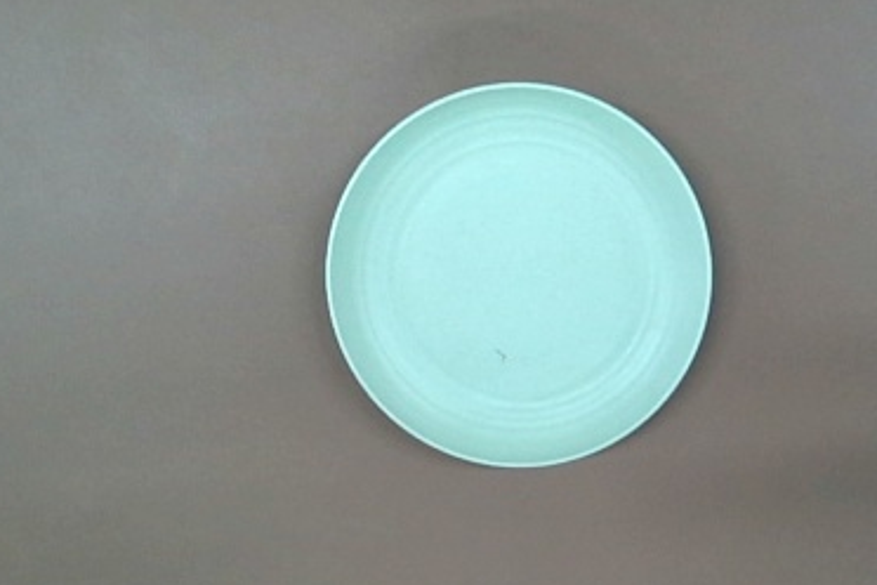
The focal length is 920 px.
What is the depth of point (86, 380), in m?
0.573
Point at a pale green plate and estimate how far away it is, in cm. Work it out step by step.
Position in the image: (519, 246)
Opposite edges: (326, 274), (710, 274)
Size in the image = 710 - 326 = 384 px
Actual size ≈ 22.6 cm
Depth = focal length · actual size / size in the image = 920 · 22.6 / 384 = 54.1 cm
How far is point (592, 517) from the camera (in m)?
0.579
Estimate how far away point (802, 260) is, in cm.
55.2
